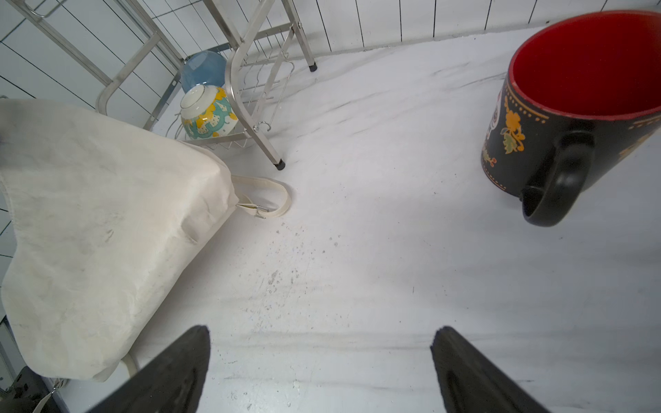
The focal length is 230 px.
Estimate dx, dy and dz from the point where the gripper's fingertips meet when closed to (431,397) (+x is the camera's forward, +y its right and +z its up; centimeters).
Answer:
(11.0, 9.8, -10.8)

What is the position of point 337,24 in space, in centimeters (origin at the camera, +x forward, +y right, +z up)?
(46.2, 3.3, 34.1)

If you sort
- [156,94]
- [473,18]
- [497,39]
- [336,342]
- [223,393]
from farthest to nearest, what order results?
[156,94], [473,18], [497,39], [223,393], [336,342]

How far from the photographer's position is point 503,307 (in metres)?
0.214

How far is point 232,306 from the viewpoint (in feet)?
1.045

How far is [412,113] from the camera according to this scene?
34.2cm

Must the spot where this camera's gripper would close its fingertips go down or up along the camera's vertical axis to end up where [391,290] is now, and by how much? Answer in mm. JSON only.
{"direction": "down", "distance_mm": 36}

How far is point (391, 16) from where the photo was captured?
0.415 meters

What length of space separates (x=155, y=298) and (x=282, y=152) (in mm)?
267

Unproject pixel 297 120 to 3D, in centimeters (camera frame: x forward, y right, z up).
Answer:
(43.1, -4.5, 15.0)

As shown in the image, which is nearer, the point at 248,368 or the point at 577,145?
the point at 577,145

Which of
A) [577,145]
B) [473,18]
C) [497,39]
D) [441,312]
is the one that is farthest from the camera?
[473,18]

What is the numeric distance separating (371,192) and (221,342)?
269 millimetres

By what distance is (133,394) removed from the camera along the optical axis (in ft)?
0.198

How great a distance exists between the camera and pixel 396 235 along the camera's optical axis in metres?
0.277

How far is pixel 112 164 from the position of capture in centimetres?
25.8

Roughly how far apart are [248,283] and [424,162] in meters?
0.283

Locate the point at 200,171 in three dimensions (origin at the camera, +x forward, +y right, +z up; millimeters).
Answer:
(261, -135, 36)

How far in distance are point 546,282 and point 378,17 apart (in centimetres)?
45.6

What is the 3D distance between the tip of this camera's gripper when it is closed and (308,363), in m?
0.194

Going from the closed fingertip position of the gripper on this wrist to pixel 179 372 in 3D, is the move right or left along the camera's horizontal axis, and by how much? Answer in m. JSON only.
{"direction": "left", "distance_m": 0.047}

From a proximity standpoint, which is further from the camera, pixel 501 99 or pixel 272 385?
pixel 272 385

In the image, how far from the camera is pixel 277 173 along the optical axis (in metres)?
0.393

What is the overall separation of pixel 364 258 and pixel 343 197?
0.286ft

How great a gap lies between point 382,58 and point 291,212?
30.6cm

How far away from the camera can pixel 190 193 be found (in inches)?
10.14

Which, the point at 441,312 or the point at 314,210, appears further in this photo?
the point at 314,210
